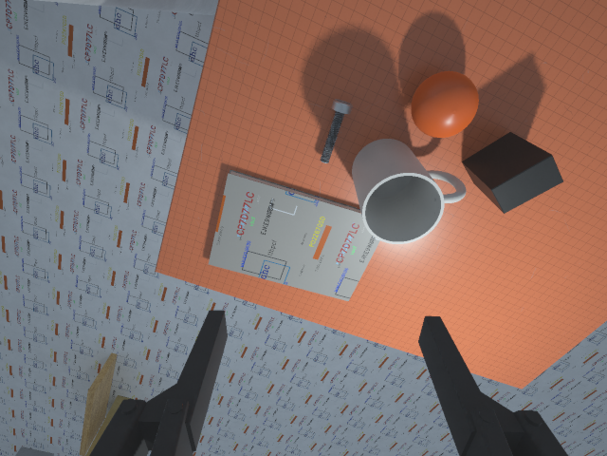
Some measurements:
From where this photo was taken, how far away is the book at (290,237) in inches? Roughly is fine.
Approximately 19 in
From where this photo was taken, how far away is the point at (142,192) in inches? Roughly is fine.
Approximately 55 in
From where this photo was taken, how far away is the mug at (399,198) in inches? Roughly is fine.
Approximately 17 in
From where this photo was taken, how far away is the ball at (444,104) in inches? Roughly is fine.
Approximately 13 in
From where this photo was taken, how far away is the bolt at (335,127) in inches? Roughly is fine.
Approximately 16 in
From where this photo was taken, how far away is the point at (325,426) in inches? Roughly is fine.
Approximately 88 in
